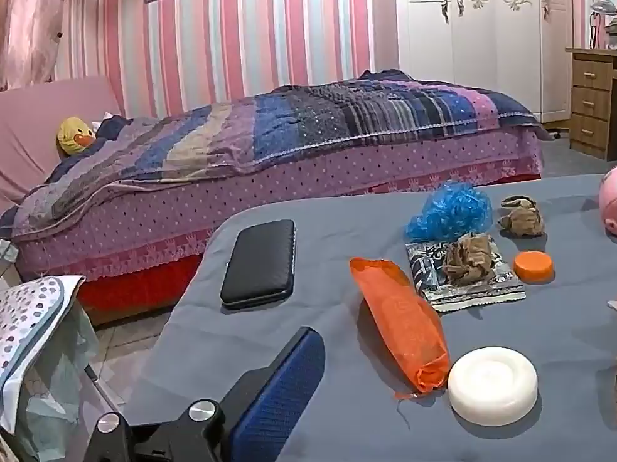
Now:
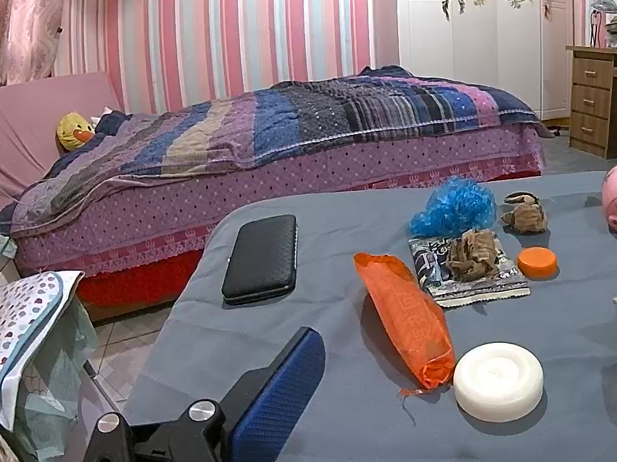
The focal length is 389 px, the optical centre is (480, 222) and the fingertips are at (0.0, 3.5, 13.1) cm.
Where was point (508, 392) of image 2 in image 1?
[501, 396]
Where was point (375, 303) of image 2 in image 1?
[370, 307]
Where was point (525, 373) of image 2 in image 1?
[519, 377]
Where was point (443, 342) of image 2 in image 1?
[438, 346]
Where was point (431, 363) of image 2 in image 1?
[426, 367]
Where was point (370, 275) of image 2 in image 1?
[366, 280]
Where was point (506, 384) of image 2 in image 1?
[500, 388]
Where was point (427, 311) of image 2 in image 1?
[422, 315]
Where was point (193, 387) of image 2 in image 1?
[192, 389]
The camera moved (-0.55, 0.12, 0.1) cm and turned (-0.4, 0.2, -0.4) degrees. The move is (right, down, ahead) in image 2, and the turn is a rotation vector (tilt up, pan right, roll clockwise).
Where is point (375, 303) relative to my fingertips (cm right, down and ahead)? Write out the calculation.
Match in image 1: (370, 307)
Lens distortion: small
Corrected for the turn = (370, 307) rotated by (0.4, -0.2, 0.4) degrees = (368, 303)
Parallax in x = 368 − 375 = -7 px, too small to triangulate
Depth ≈ 27.8 cm
Right of the camera ≈ -7.8 cm
Down from the camera ≈ 6.0 cm
From the fingertips = (right, down, depth) − fingertips = (-7.8, 6.0, 27.8) − (0.0, 3.5, 13.1) = (-7.8, 2.5, 14.7) cm
Would the fingertips close on that exact spot? no
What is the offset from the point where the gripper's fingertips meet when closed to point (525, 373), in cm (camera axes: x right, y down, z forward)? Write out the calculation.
Match in image 1: (519, 377)
Lens distortion: small
Corrected for the turn = (519, 377) rotated by (0.4, -0.2, 0.4) degrees = (516, 374)
Parallax in x = 516 − 525 = -9 px, too small to triangulate
Depth ≈ 24.3 cm
Right of the camera ≈ 3.0 cm
Down from the camera ≈ 10.0 cm
From the fingertips = (right, down, depth) − fingertips = (3.0, 10.0, 24.3) − (0.0, 3.5, 13.1) = (3.0, 6.5, 11.2) cm
Would the fingertips close on that exact spot? no
